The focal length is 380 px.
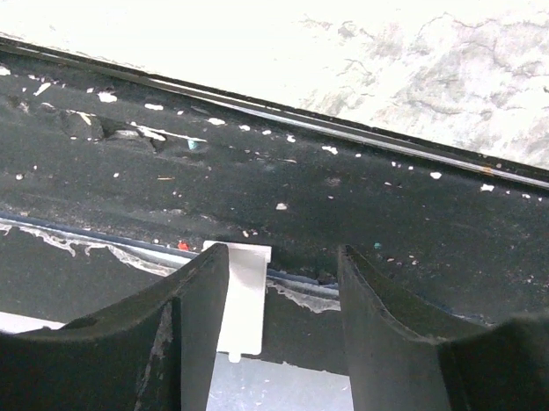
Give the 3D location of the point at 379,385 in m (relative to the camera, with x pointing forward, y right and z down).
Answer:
(0.073, 0.020, 0.035)

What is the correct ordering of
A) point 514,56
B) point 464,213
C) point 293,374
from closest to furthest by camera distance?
point 514,56 < point 464,213 < point 293,374

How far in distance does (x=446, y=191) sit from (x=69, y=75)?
0.14 m

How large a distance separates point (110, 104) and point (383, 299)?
0.373 ft

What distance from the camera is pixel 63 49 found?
0.13 meters

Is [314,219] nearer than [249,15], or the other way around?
[249,15]

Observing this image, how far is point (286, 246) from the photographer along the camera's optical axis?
0.16m

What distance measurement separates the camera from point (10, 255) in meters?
0.17

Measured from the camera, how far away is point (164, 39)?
0.13 meters

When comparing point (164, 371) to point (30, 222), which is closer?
point (164, 371)

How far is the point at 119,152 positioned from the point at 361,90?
92 mm

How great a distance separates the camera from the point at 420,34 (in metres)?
0.12

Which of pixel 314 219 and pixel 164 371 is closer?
pixel 164 371

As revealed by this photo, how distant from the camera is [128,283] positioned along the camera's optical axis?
172 millimetres

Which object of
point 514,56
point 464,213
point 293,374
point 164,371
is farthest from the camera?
point 293,374

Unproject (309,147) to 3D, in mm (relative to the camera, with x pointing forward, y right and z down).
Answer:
(139, 13, -21)

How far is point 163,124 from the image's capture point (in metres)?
0.14

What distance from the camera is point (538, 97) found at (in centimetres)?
12.3

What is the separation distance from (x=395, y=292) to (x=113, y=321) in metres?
0.06

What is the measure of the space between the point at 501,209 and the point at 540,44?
0.06 meters

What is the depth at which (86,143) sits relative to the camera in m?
0.15

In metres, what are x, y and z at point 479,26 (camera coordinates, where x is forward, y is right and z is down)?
(0.115, 0.064, -0.056)

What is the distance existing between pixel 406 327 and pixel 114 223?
132 millimetres
